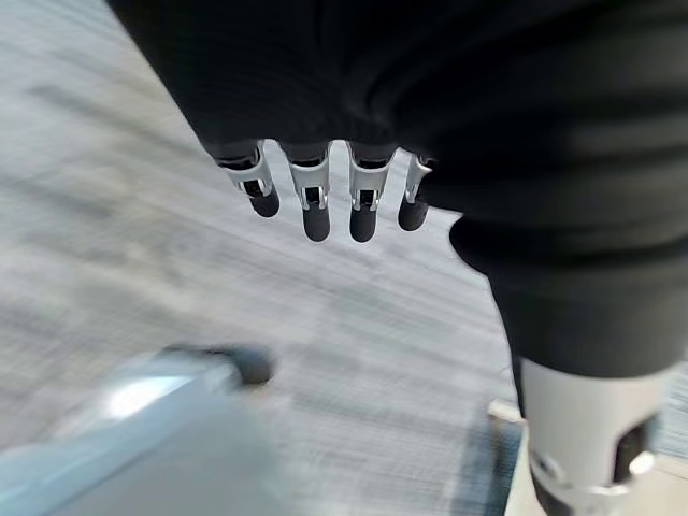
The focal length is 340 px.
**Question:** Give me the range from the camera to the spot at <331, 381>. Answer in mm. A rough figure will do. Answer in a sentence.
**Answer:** The spot at <331, 381> sits about 549 millimetres away.

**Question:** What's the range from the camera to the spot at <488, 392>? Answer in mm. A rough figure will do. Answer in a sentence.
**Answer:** It's about 648 millimetres away.

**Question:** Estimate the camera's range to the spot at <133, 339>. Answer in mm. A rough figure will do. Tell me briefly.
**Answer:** About 463 millimetres from the camera.

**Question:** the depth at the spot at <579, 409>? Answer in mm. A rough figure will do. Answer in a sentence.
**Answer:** It's about 65 millimetres away.

